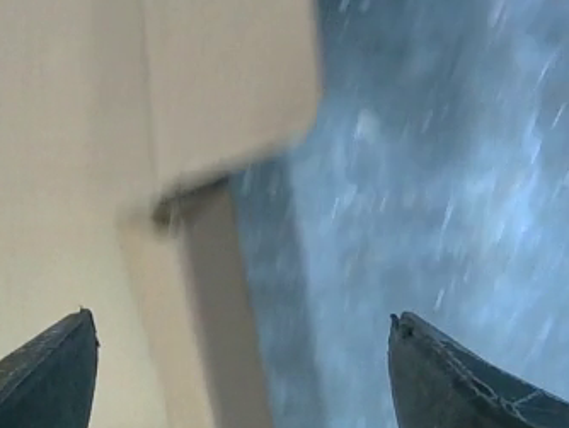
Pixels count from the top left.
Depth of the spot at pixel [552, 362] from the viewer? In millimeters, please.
approx. 265 mm
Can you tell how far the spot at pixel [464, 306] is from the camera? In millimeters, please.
approx. 265 mm
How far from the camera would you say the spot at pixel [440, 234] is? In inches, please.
approx. 10.2 in
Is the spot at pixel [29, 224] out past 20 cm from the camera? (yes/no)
yes
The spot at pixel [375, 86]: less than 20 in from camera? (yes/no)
yes
